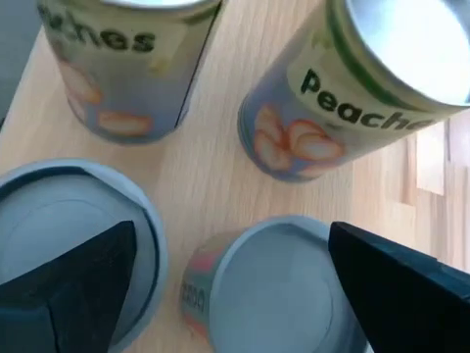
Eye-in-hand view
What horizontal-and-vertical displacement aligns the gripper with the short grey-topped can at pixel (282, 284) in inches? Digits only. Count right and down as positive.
[+0.6, +0.7]

